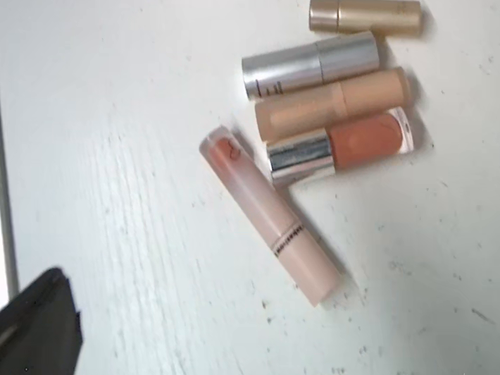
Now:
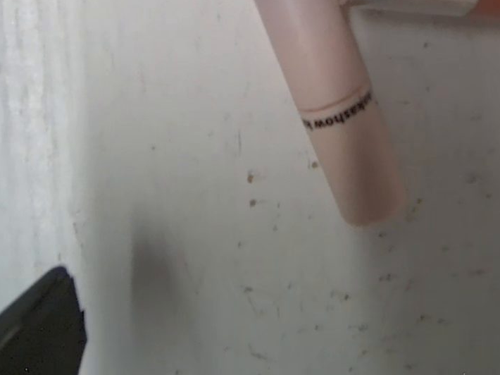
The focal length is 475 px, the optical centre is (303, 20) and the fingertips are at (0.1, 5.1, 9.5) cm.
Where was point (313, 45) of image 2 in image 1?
[266, 211]
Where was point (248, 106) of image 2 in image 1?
[252, 262]
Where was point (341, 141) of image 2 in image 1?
[291, 255]
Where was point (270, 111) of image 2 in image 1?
[264, 261]
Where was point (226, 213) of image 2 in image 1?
[256, 331]
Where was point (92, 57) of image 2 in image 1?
[174, 262]
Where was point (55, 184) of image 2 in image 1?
[167, 339]
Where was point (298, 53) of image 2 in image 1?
[259, 217]
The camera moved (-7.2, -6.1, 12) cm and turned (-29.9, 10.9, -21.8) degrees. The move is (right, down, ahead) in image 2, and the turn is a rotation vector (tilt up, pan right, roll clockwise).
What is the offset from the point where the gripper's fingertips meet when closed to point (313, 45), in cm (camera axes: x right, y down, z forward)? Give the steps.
Same point in image 1: (266, 211)
Lens distortion: small
Corrected for the turn = (266, 211) rotated by (29.9, -10.9, 21.8) degrees = (156, -84)
Parallax in x = 156 − 313 = -157 px
Pixels from centre = 156 − 303 = -147 px
Depth = (focal length × move right − pixels from centre × move ahead) / parallax = (475 × (-7.2) − (-147) × 12) / (-157) = (-3420 − (-1764)) / (-157) = -1656 / (-157) = 10.5 cm
Right of the camera = (x − centre x) × depth / focal length = (313 − 303) × 10.5 / 475 = 0.2 cm
Down from the camera = (y − centre y) × depth / focal length = (45 − 20) × 10.5 / 475 = 0.6 cm
Offset = (right, down, depth) − fingertips = (0.2, 0.6, 10.5) − (0.1, 5.1, 9.5) = (0.1, -4.5, 1.0) cm
Is that point where the fingertips would close? no
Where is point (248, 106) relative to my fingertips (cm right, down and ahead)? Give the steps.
Same point in image 1: (252, 262)
Lens distortion: small, but non-square pixels can throw off triangulation
Estimated depth ≈ 12.4 cm
Right of the camera = (x − centre x) × depth / focal length = (248 − 303) × 12.4 / 475 = -1.4 cm
Down from the camera = (y − centre y) × depth / focal length = (106 − 20) × 12.4 / 475 = 2.2 cm
Offset = (right, down, depth) − fingertips = (-1.4, 2.2, 12.4) − (0.1, 5.1, 9.5) = (-1.5, -2.9, 2.9) cm
Is that point where the fingertips would close? no
